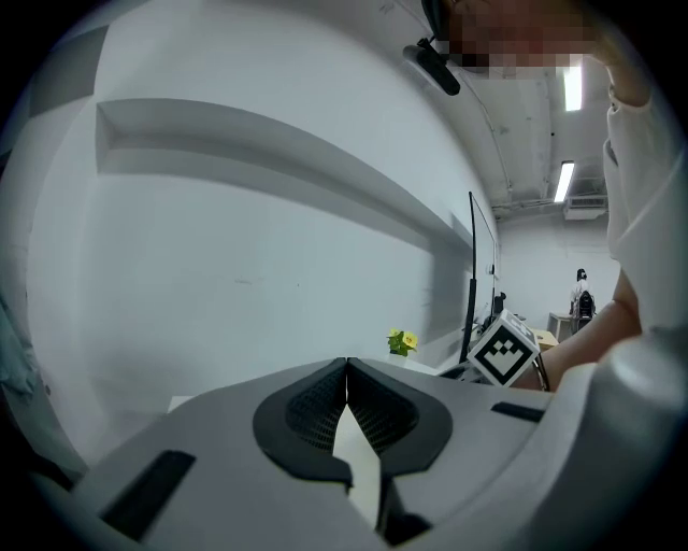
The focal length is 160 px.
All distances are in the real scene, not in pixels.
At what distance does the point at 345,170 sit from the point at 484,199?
126.76 inches

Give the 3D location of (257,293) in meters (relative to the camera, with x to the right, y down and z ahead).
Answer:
(-0.266, 0.060, 0.462)

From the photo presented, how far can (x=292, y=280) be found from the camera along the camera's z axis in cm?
52.8

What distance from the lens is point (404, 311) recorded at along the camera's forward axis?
2.930 feet

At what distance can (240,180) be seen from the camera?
0.42m

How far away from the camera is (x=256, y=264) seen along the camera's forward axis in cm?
46.1

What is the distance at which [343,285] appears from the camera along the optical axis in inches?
25.43

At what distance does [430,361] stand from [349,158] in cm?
146.6

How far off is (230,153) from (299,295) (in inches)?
20.94

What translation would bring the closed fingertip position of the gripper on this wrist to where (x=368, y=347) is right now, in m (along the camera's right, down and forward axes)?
(0.107, 0.297, 0.621)

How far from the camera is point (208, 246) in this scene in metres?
0.38

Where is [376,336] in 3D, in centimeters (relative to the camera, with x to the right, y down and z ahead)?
(16.1, 30.8, 76.1)

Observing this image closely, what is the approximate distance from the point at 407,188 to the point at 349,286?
505mm

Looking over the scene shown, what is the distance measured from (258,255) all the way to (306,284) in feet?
0.62

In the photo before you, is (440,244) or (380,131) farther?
(440,244)

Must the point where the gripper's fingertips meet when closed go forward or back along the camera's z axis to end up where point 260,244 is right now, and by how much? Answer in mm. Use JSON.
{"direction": "forward", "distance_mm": 356}

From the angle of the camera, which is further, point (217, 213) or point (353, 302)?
point (353, 302)

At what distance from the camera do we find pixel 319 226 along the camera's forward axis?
58.1 centimetres

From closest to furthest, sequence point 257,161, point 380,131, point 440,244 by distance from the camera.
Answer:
point 257,161, point 380,131, point 440,244

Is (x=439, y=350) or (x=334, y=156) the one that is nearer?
(x=334, y=156)

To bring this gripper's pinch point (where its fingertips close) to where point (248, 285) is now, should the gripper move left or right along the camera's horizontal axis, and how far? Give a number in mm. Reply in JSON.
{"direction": "left", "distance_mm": 295}

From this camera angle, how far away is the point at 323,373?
86 millimetres

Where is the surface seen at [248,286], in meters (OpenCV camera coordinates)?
(-0.287, 0.039, 0.448)

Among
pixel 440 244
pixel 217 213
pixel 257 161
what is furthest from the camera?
pixel 440 244

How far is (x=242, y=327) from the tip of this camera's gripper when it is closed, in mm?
466

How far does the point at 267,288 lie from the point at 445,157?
1.60 meters

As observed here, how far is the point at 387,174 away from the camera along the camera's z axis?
0.56 meters
